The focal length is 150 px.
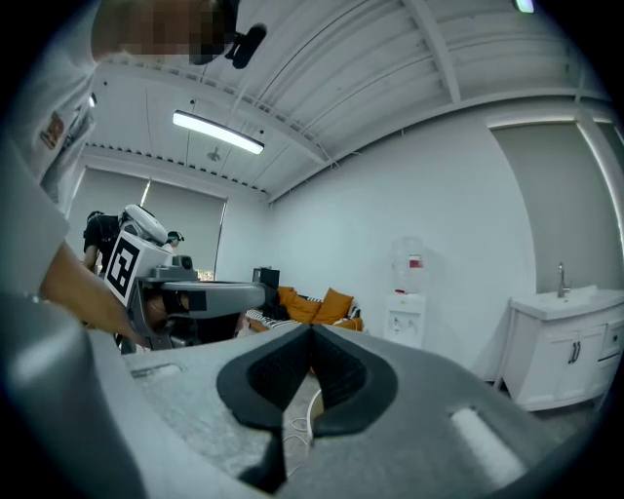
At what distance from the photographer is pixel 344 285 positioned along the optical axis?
5.772 feet

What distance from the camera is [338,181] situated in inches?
82.11

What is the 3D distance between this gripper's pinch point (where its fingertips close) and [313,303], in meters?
1.93

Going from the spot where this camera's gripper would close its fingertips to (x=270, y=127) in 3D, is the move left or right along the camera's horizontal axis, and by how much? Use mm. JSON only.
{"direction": "left", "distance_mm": 541}

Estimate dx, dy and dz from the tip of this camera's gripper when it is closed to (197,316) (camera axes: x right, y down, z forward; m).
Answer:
(-0.104, 0.010, 0.006)

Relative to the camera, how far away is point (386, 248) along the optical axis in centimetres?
145.2

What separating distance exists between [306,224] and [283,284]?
1.20 m

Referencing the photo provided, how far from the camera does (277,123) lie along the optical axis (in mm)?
1544

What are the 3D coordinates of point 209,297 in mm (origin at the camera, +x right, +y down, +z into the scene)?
(-98, 44, 118)

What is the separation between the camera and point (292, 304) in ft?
6.82

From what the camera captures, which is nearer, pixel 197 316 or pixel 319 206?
pixel 197 316

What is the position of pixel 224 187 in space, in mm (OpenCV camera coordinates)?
(-1951, -1383, 2790)

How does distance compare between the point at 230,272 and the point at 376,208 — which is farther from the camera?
the point at 230,272

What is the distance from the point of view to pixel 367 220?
1.67 m

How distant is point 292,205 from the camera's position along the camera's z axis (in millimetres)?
2888

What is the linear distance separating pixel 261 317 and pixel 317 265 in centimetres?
107.2

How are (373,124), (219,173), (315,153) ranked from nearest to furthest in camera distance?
(373,124)
(315,153)
(219,173)

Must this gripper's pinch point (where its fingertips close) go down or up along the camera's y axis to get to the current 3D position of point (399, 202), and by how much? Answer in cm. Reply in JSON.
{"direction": "up", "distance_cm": 57.2}

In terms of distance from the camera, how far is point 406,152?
1.36 metres

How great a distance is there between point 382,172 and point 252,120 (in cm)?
174.3

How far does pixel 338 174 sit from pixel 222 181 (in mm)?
2463

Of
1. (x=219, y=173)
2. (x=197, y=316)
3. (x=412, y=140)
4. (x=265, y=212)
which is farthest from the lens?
(x=265, y=212)

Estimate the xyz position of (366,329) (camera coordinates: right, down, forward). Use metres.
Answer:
(0.570, 0.866, 1.446)

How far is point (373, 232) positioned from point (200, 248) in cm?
320.4

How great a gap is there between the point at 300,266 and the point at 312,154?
1768mm

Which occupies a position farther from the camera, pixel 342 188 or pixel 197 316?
pixel 342 188

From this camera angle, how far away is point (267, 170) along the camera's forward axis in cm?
262.0
